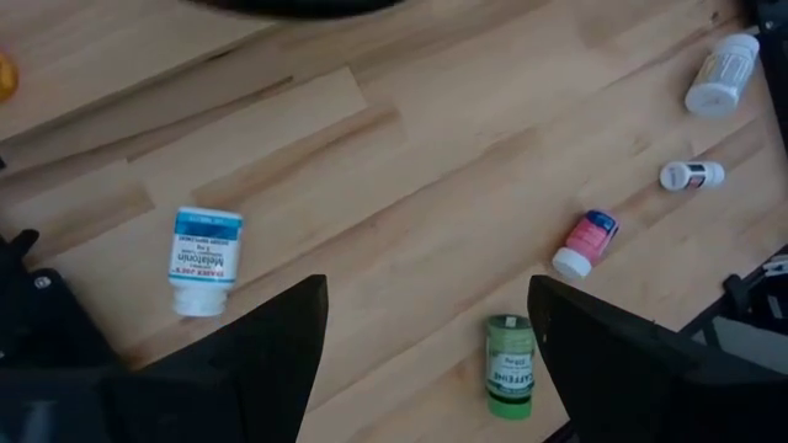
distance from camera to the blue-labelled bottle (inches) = 12.1
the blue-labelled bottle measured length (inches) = 3.3
